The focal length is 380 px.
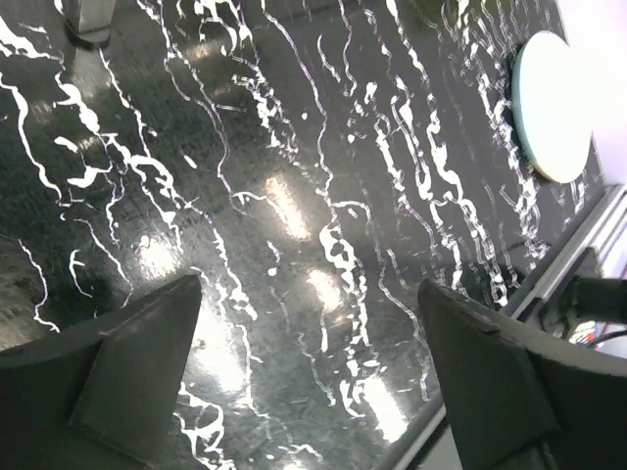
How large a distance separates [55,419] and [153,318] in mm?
41

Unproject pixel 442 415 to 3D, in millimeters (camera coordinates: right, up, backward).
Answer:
(129, -179, -383)

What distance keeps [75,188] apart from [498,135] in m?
0.452

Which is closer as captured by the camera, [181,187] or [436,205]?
[181,187]

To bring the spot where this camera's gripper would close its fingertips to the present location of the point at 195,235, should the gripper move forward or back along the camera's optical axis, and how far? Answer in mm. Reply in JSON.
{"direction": "forward", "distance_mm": 102}

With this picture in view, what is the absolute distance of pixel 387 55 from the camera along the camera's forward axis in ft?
1.192

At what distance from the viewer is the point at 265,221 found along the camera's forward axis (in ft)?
0.923

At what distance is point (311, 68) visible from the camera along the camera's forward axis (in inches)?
12.25

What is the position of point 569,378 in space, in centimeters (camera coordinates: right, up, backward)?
(4.4, -2.4, -6.5)

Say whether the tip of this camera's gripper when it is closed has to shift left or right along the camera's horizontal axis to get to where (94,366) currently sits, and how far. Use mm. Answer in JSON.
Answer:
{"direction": "left", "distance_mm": 44}

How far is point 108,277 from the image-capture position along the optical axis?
22.1 cm

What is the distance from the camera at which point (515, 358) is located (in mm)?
82

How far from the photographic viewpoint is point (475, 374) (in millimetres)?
102

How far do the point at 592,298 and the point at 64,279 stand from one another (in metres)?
0.593

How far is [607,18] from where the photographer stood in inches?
24.04

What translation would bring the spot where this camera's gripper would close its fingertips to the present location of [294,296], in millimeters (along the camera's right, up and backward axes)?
(-14, -25, -142)

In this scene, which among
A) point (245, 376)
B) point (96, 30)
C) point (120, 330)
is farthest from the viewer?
point (245, 376)

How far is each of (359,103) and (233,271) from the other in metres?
0.187

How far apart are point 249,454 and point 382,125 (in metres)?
0.292

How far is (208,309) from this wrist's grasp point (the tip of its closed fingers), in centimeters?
12.8

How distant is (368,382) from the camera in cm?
32.9

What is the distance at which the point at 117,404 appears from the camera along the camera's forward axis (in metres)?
0.087

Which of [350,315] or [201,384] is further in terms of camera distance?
[350,315]

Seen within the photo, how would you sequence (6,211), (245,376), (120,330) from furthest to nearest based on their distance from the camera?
(245,376), (6,211), (120,330)

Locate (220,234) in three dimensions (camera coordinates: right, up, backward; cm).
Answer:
(-6.4, 0.3, -26.1)

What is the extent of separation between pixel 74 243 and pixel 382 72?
293 millimetres

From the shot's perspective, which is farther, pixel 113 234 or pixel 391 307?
pixel 391 307
